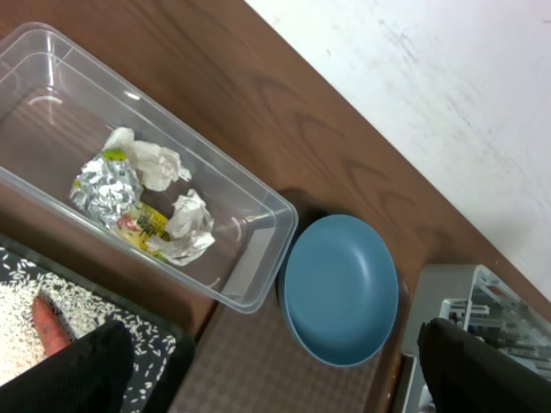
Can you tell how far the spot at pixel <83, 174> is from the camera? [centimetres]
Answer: 38.0 cm or so.
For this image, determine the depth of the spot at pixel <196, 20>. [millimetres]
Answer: Roughly 521 mm from the viewpoint.
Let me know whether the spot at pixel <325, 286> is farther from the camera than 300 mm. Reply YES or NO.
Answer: YES
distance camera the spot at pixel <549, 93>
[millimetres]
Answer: About 491 mm.
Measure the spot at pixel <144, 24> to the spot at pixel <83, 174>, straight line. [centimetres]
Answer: Somewhere around 22.6 cm.
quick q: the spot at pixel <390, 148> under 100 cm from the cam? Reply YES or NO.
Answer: YES
